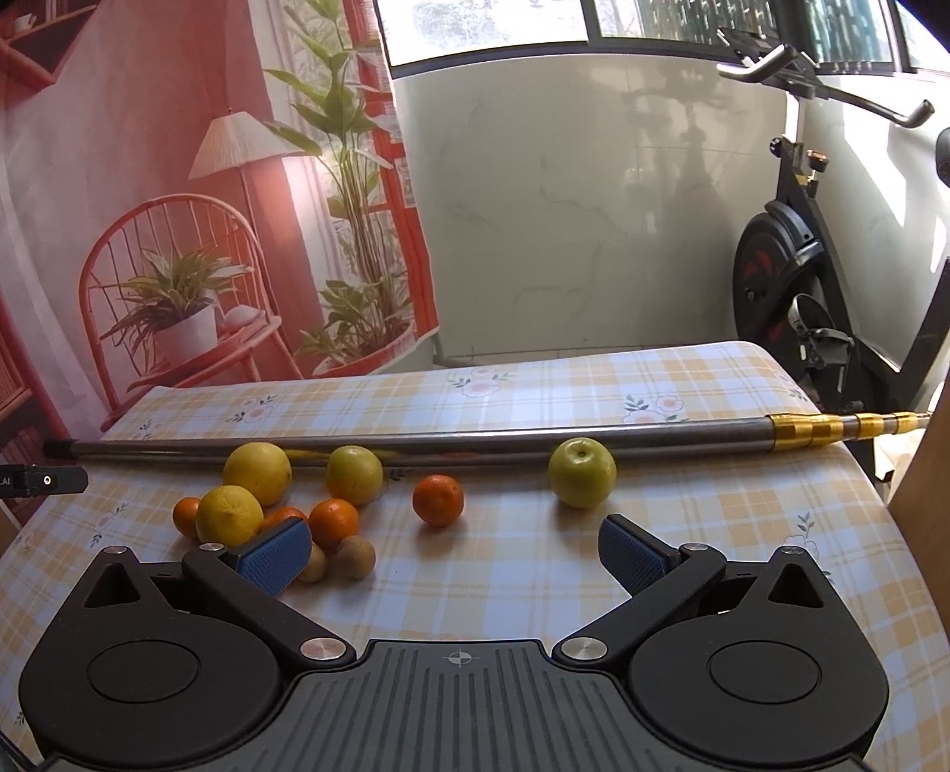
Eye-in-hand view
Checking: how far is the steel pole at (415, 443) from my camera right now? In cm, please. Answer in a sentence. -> It's 35.1 centimeters away.
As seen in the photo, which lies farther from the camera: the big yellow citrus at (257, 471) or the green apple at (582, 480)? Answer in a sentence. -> That's the big yellow citrus.
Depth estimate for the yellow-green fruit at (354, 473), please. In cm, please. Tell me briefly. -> Approximately 31.9 centimeters.
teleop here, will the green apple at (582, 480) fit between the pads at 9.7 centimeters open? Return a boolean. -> True
